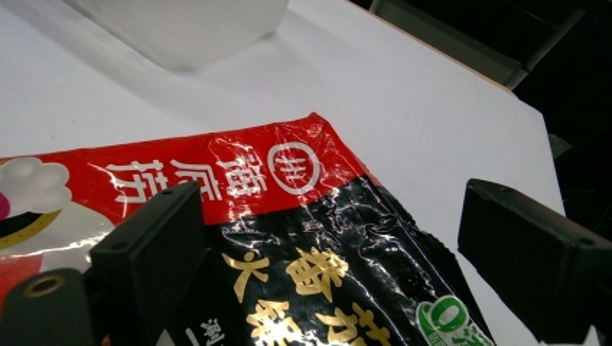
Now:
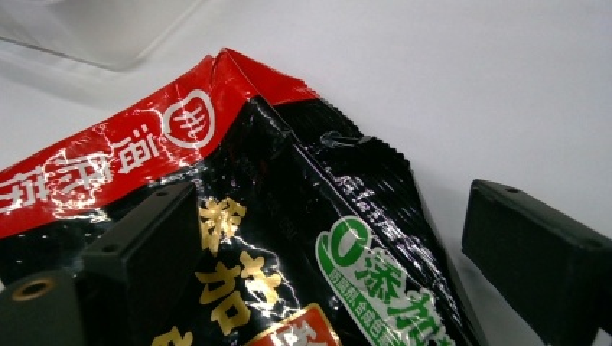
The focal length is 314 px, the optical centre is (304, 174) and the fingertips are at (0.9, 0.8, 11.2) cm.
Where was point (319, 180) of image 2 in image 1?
[424, 262]
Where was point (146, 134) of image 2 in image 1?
[252, 165]
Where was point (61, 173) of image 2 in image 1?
[178, 176]
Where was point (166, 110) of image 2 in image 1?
[270, 149]
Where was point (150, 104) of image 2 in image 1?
[252, 136]
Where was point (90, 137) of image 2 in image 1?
[196, 147]
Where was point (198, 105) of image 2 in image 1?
[301, 157]
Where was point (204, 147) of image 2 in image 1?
[301, 196]
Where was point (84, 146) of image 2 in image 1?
[193, 154]
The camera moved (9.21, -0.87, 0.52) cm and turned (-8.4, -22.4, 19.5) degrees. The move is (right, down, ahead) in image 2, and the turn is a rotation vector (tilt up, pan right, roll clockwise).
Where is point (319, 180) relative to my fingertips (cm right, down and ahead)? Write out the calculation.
Same point in image 1: (424, 262)
Lens distortion: small
Without the rotation = (424, 262) rotated by (8.4, 22.4, -19.5) degrees = (616, 151)
Shift in x = 616 - 319 = 297 px
Pixels from centre = 616 - 304 = 312 px
Depth = (focal length * move right - pixels from centre * move ahead) / shift = (314 * 9.21 - 312 * 0.52) / 297 = (2891.94 - 162.24) / 297 = 2729.7 / 297 = 9.2 cm
Right of the camera = (x - centre x) * depth / focal length = (319 - 304) * 9.2 / 314 = 0.4 cm
Down from the camera = (y - centre y) * depth / focal length = (180 - 174) * 9.2 / 314 = 0.2 cm
Offset = (right, down, depth) - fingertips = (0.4, 0.2, 9.2) - (0.9, 0.8, 11.2) = (-0.5, -0.6, -2.0) cm
Between the fingers? maybe
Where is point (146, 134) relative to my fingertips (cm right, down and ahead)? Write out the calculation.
Same point in image 1: (252, 165)
Lens distortion: small
Without the rotation = (252, 165) rotated by (8.4, 22.4, -19.5) degrees = (366, 116)
Shift in x = 366 - 146 = 220 px
Pixels from centre = 366 - 304 = 62 px
Depth = (focal length * move right - pixels from centre * move ahead) / shift = (314 * 9.21 - 62 * 0.52) / 220 = (2891.94 - 32.24) / 220 = 2859.7 / 220 = 13.0 cm
Right of the camera = (x - centre x) * depth / focal length = (146 - 304) * 13.0 / 314 = -6.5 cm
Down from the camera = (y - centre y) * depth / focal length = (134 - 174) * 13.0 / 314 = -1.7 cm
Offset = (right, down, depth) - fingertips = (-6.5, -1.7, 13.0) - (0.9, 0.8, 11.2) = (-7.4, -2.5, 1.8) cm
Between the fingers? no
